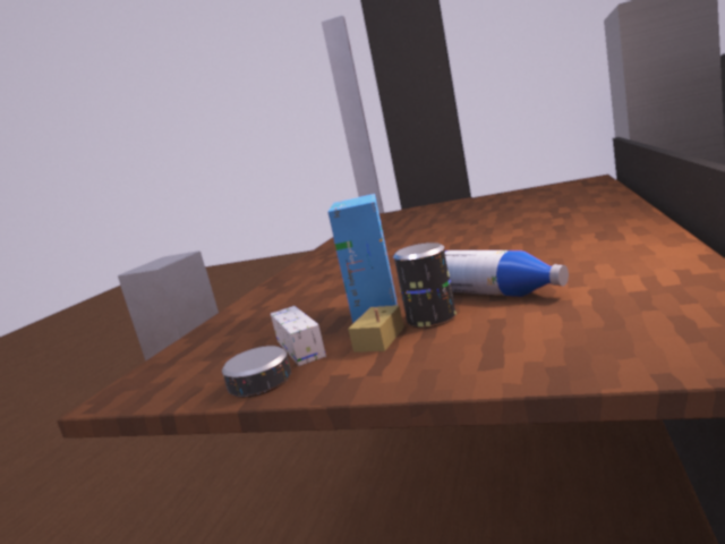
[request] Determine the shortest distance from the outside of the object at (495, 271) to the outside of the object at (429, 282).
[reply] ~52 millimeters
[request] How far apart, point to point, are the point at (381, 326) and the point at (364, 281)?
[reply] ~109 millimeters
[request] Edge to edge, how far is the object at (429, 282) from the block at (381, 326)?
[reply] ~7 millimeters
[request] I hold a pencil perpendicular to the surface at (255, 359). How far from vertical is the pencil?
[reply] ~0°
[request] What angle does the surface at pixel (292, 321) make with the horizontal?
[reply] ~0°
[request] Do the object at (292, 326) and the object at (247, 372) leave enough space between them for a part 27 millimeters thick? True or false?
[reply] False
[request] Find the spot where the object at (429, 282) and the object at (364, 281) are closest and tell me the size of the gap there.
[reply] ~14 millimeters
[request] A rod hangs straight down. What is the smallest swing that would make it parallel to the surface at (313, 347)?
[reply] ~0°
